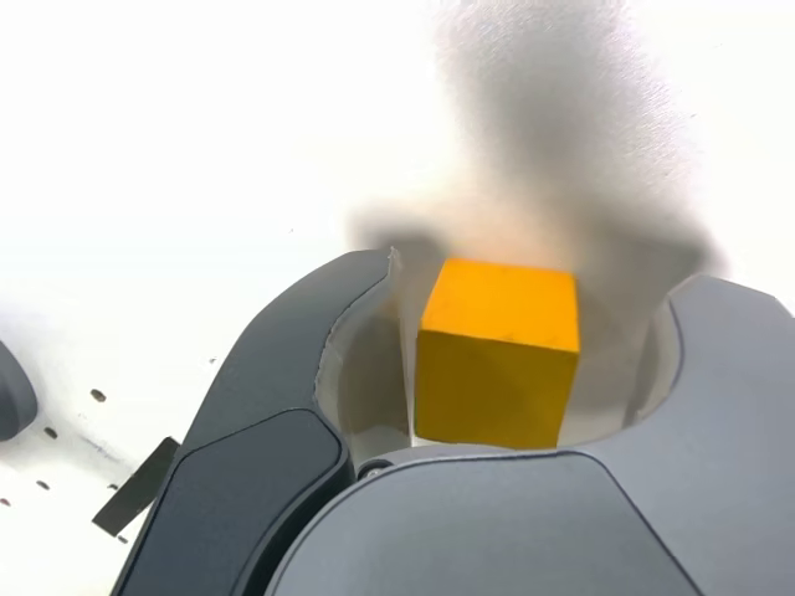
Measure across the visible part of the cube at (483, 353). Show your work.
Real size ≈ 3.9 cm
Edge pixels: (416, 347), (577, 363)
Size in pixels = sqrt((577 - 416)^2 + (363 - 347)^2) = 162 px
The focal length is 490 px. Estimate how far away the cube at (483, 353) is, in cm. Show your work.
Distance from the camera = focal length * real size / size in pixels = 490 * 3.9 / 162 = 11.8 cm
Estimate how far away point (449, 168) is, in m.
0.140
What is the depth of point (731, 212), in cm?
12.6
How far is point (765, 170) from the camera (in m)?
0.119
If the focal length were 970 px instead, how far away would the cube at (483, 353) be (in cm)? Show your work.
Distance from the camera = focal length * real size / size in pixels = 970 * 3.9 / 162 = 23.4 cm
